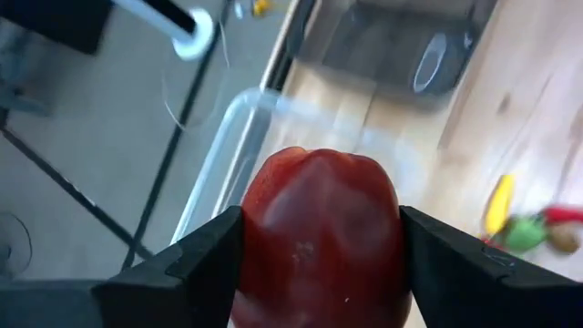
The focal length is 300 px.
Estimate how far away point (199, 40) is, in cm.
169.4
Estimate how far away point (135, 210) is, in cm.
179.6
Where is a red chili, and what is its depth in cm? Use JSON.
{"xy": [559, 214], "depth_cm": 27.9}
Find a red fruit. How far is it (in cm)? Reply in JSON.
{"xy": [324, 281], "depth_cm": 8.7}
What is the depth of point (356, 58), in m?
0.397
